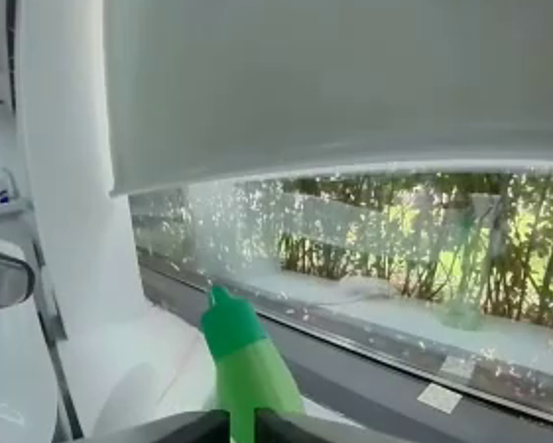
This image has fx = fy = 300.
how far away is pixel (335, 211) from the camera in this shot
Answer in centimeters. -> approx. 61.8 centimeters
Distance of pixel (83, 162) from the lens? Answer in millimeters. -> approx. 607 millimeters
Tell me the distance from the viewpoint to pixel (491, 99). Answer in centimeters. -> approx. 14.1 centimeters
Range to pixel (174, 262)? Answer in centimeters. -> approx. 102.5 centimeters
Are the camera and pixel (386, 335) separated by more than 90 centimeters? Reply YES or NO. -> NO
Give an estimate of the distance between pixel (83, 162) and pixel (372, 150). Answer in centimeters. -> approx. 66.1 centimeters
